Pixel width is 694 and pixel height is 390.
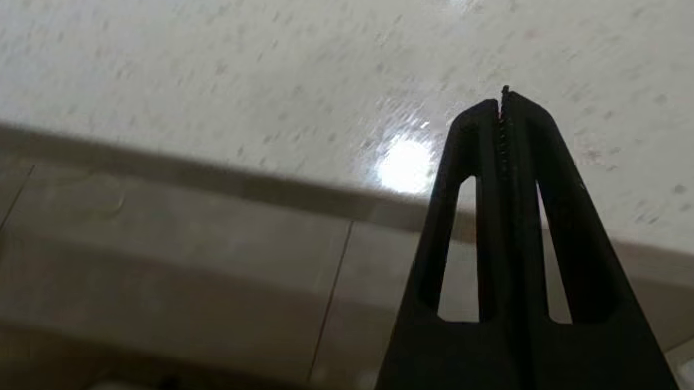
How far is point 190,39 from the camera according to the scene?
0.894 feet

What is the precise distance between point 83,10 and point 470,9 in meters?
0.163

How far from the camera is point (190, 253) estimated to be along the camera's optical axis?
1152mm

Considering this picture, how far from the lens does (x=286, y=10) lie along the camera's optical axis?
271 mm

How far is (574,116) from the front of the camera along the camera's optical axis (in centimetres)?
23.1

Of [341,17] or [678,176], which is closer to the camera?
[678,176]

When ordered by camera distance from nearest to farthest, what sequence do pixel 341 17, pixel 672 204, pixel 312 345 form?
pixel 672 204 → pixel 341 17 → pixel 312 345

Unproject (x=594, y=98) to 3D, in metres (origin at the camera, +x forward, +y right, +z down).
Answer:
(0.233, 0.094, -0.036)

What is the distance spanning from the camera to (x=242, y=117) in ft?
0.835

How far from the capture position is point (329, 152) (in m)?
0.243

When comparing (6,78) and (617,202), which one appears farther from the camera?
(6,78)

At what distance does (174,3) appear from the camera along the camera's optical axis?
0.281 meters

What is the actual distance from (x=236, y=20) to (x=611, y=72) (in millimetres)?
154

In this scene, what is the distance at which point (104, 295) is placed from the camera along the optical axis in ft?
3.778

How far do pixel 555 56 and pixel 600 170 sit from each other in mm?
51

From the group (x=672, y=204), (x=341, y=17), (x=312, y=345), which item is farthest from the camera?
(x=312, y=345)

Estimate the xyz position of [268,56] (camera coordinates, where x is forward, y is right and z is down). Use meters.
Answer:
(0.263, -0.031, -0.056)

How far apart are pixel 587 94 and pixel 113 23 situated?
0.644 ft

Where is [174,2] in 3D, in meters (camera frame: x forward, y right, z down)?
(0.281, -0.072, -0.082)

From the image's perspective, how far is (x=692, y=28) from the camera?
0.776 feet

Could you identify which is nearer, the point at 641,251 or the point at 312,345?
the point at 641,251

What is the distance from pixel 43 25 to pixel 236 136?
0.104 metres

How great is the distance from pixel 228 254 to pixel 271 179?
36.03 inches
